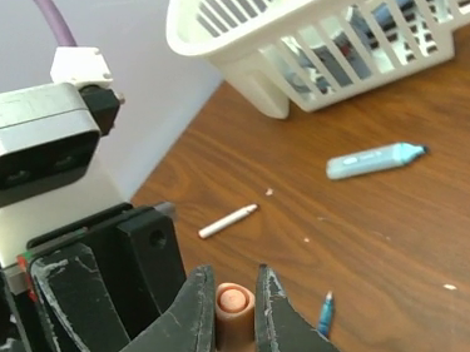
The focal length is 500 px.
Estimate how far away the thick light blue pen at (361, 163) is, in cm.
48.1
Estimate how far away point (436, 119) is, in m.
0.479
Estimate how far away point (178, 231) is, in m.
0.627
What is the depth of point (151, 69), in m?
0.696
